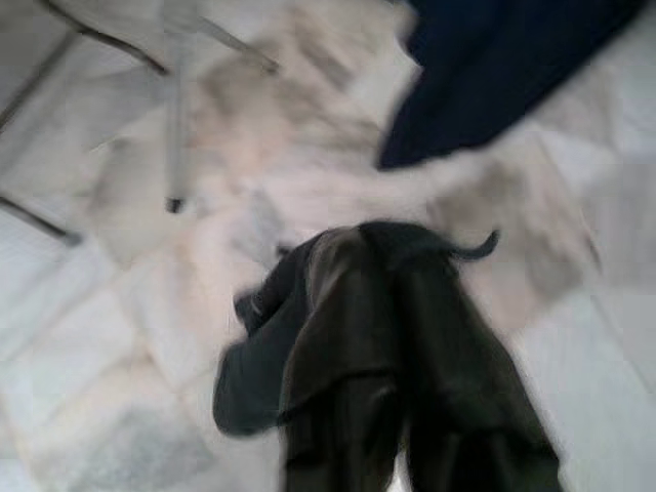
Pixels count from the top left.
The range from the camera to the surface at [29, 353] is 759 mm.
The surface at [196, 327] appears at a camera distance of 771 mm.
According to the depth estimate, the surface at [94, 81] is 970 mm from the camera.
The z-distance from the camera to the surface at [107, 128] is 925 mm.
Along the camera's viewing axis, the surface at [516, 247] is 836 mm out.
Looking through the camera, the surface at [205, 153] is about 900 mm away.
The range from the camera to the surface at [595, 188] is 877 mm.
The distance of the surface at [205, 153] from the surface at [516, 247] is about 681 mm.
